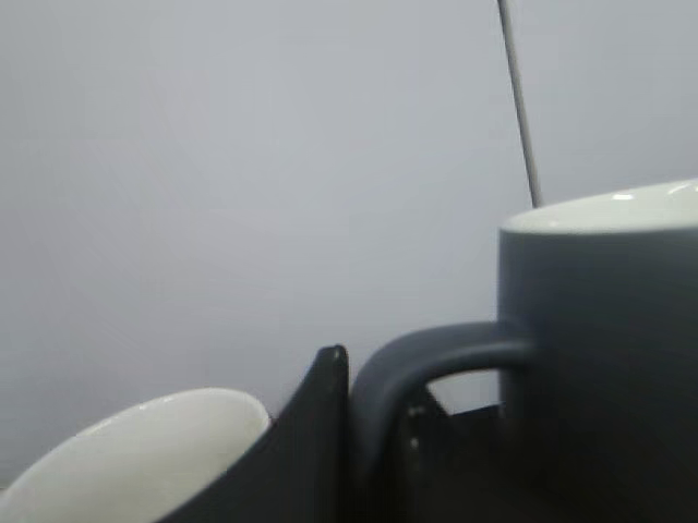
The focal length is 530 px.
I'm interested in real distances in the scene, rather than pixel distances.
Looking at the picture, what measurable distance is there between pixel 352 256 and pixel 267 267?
43mm

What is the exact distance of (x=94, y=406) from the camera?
0.932ft

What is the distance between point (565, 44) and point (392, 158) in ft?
0.308

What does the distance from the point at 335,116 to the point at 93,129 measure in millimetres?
113

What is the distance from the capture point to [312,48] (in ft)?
0.806

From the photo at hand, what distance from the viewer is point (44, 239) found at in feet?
0.865

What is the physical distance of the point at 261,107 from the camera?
0.251 meters

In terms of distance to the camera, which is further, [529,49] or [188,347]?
[188,347]

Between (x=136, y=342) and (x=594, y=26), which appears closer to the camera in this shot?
(x=594, y=26)

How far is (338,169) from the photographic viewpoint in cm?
25.8

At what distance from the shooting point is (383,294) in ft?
0.894

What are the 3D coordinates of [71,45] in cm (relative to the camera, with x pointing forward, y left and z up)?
(24.4, 12.5, 8.9)

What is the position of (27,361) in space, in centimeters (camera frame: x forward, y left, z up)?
(27.8, 16.5, -6.1)

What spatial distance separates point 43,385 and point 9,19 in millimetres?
178

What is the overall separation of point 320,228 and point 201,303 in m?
0.072

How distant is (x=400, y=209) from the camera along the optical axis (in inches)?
10.35

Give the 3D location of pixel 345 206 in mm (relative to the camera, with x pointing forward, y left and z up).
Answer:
(262, 2, 18)

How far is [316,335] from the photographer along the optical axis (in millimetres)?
277

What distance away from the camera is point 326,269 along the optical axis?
26.9cm
